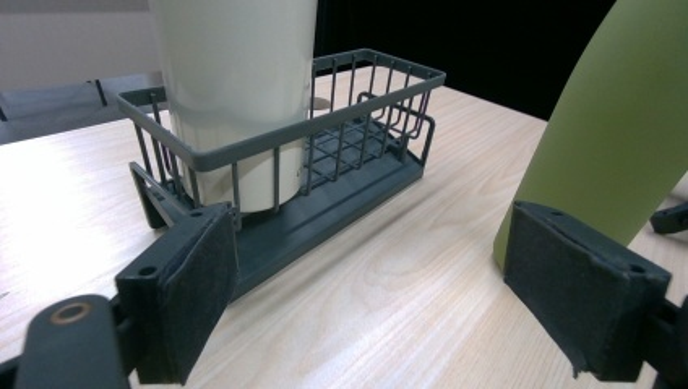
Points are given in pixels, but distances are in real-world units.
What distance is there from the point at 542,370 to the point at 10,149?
465 mm

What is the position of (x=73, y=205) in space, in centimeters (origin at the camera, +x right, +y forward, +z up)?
(-21.0, 27.2, -0.8)

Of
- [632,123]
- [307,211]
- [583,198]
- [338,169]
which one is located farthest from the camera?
[338,169]

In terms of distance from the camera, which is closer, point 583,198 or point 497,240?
point 583,198

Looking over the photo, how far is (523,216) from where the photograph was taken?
8.6cm

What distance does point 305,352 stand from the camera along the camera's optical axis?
194 millimetres

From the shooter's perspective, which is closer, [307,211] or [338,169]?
[307,211]

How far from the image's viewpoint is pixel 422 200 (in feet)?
1.069

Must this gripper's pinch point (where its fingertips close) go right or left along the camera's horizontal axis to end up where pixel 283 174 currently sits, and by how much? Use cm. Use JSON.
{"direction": "left", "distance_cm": 4.5}

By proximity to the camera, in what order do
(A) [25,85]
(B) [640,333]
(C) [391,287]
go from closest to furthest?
(B) [640,333] < (C) [391,287] < (A) [25,85]

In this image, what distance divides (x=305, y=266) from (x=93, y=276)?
134mm

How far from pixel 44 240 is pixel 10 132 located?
1.954 metres

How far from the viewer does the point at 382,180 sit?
31.3 centimetres

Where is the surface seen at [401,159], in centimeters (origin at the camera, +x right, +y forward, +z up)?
(5.5, 33.8, 3.4)

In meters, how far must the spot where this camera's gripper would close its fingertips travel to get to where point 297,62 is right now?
0.102

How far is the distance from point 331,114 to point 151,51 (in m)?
1.605

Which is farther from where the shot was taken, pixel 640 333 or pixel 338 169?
pixel 338 169

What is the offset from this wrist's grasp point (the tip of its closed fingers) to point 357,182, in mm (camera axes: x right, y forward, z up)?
(2, 187, 18)

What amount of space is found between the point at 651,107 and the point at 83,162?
16.25 inches

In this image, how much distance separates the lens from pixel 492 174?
0.379m

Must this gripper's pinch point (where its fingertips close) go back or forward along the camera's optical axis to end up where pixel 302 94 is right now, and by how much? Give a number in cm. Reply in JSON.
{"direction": "forward", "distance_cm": 7.8}

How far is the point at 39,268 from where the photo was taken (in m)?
0.220

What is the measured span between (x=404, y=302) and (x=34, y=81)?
1640mm

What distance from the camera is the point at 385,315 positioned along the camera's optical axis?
0.220 m

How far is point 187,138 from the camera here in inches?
7.30

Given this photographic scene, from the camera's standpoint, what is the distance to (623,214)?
0.191 metres

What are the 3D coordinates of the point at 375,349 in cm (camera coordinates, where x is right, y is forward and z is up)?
(1.8, 20.0, -8.8)
